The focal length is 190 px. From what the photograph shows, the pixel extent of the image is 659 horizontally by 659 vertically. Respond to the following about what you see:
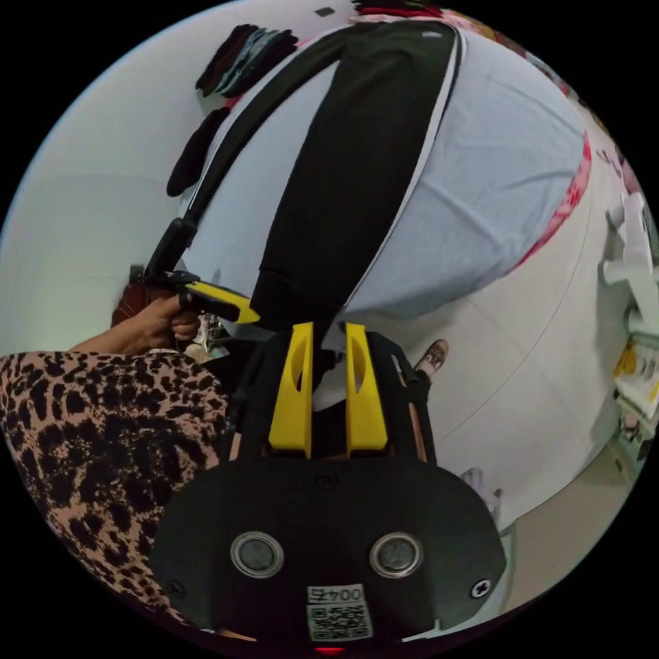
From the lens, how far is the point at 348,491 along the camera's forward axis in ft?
0.135

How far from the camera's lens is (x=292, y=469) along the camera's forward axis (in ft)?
0.152

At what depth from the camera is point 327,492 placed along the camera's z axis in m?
0.041
